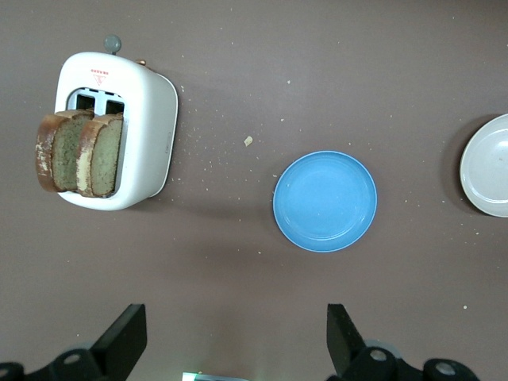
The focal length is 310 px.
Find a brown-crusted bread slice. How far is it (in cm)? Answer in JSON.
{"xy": [59, 132], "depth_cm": 36.7}
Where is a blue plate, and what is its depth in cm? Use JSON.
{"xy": [325, 198], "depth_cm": 60.6}
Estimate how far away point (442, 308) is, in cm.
65.0
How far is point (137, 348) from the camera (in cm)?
14.1
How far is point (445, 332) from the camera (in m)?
0.661
